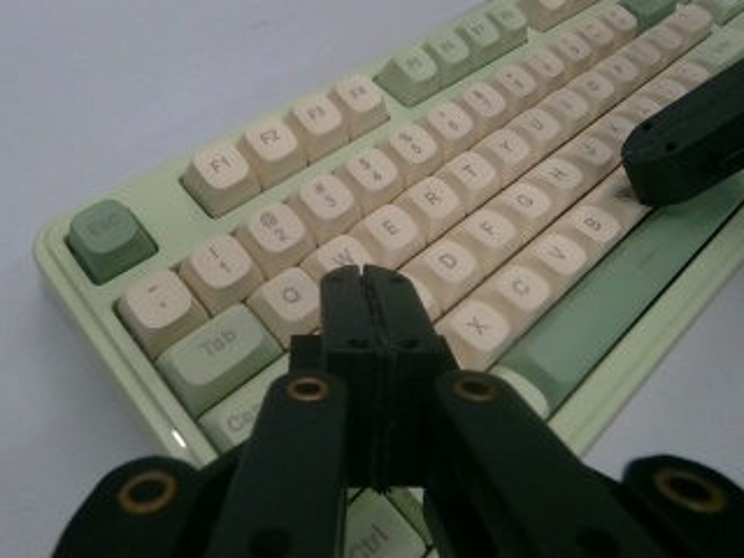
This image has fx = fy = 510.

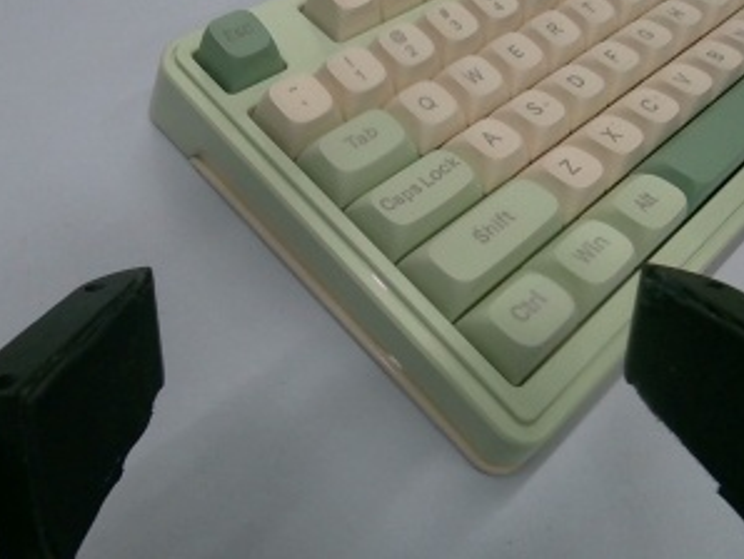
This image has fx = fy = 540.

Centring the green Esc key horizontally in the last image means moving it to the right.
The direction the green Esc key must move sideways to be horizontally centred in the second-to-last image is right.
